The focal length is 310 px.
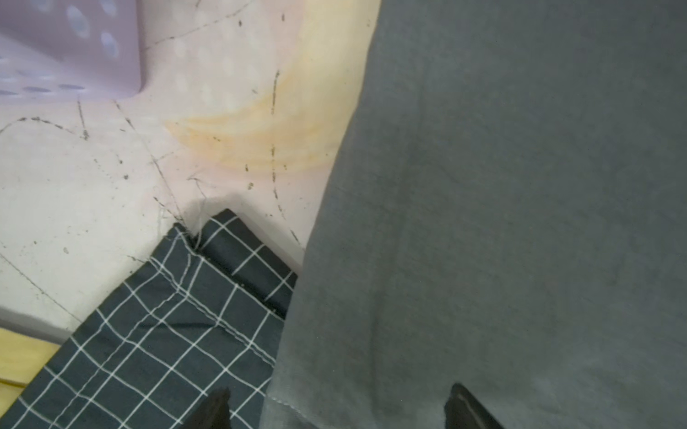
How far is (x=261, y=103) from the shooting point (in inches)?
5.82

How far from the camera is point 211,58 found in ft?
0.48

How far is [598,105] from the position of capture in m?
0.13

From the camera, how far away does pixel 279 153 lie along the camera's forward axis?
14.8cm

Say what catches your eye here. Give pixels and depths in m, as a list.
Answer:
- folded grey fabric pillowcase [565, 198]: 0.129 m

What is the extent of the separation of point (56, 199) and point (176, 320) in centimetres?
8.8

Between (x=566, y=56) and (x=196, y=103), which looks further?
(x=196, y=103)

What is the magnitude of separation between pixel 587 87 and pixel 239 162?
15.1 centimetres

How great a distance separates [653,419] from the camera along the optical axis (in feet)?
0.41

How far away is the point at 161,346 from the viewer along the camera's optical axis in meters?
0.13

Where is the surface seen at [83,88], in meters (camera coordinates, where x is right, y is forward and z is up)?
(-0.107, 0.126, 0.048)

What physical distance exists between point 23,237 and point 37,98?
0.07 metres

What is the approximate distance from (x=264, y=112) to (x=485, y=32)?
99 millimetres

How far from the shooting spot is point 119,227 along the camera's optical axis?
15.0 centimetres

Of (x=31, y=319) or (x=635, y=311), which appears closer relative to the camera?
(x=635, y=311)

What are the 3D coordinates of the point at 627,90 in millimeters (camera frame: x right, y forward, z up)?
(113, 128, 46)

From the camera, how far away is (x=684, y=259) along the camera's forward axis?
0.421ft
